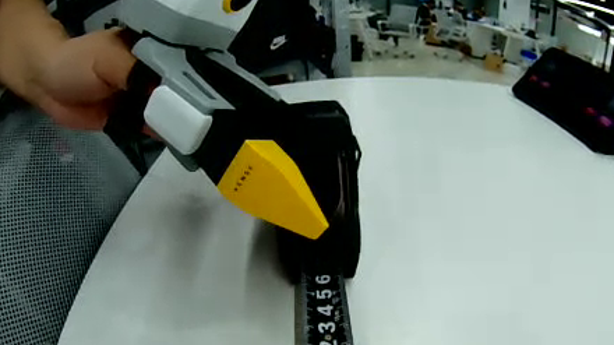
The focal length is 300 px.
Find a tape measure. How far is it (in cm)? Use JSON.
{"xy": [327, 337], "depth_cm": 12.1}
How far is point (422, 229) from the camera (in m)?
0.205
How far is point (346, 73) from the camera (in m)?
0.933
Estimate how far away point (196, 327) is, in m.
0.153
